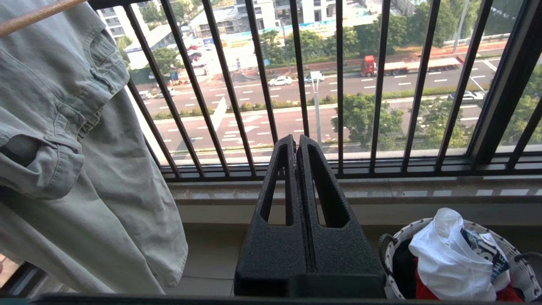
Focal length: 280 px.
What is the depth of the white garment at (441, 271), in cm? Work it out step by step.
True size ≈ 14.1 cm
Edges: (423, 283), (473, 251)
Size in the image = sqrt((473 - 423)^2 + (283 - 251)^2) = 59 px
Distance from the camera = focal length * true size / size in the image = 280 * 14.1 / 59 = 66.9 cm
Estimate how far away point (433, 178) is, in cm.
100.8
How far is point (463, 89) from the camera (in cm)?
86.6
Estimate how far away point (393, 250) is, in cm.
78.2
